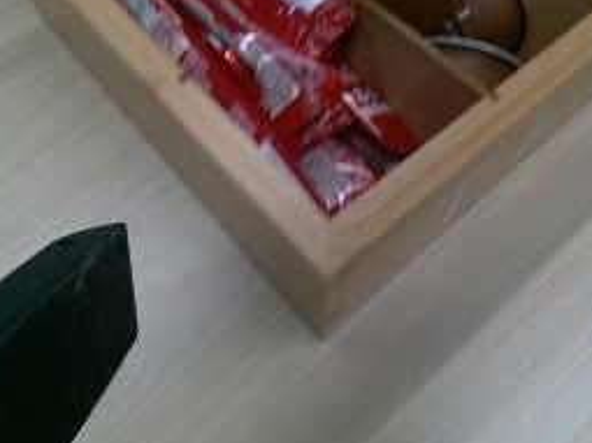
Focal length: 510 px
Check if the spot at pixel <282, 93> is closer to camera than the spot at pixel <184, 163>.

yes

What's the range from the camera to the spot at pixel <374, 425> in meters? Number only.

0.185

Distance of the spot at pixel <66, 47> from camera < 0.6 m?

yes

What depth does the camera see the spot at pixel <354, 12> at in meters? Number only.

0.178

For this image, determine the depth of the spot at pixel <147, 337>. Answer in meters. Number only.

0.203

The spot at pixel <312, 233> is how far from the camera in meters? Number only.

0.139

